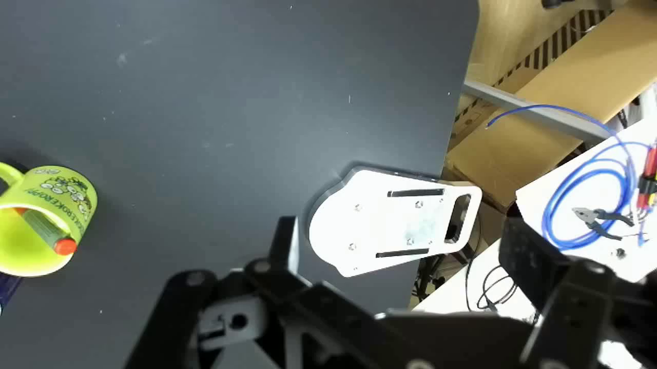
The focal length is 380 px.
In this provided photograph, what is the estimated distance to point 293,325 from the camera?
0.09 m

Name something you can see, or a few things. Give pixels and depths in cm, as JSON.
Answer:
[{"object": "silver metal plate", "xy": [390, 220], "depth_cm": 58.3}, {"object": "marker", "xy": [45, 229], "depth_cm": 37.8}]

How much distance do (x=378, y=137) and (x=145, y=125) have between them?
0.984ft

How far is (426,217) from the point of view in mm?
600

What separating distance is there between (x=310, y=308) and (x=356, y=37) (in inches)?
17.03

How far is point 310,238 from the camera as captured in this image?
560mm

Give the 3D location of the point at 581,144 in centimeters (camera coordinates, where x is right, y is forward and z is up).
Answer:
(68.9, 103.5, 11.6)

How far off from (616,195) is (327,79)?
0.66 metres

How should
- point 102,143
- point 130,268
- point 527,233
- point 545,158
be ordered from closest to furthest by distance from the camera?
1. point 527,233
2. point 102,143
3. point 130,268
4. point 545,158

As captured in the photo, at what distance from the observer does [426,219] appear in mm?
600

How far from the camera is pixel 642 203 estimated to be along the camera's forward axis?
2.577 ft

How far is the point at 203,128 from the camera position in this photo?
463 millimetres

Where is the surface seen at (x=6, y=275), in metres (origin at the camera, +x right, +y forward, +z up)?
(-0.352, 0.409, -0.097)

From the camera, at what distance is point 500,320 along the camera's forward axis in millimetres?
95

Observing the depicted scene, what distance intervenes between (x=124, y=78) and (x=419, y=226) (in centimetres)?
45.4

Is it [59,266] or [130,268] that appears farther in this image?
[130,268]

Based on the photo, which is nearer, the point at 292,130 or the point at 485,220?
the point at 292,130

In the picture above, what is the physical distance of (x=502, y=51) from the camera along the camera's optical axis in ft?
4.58
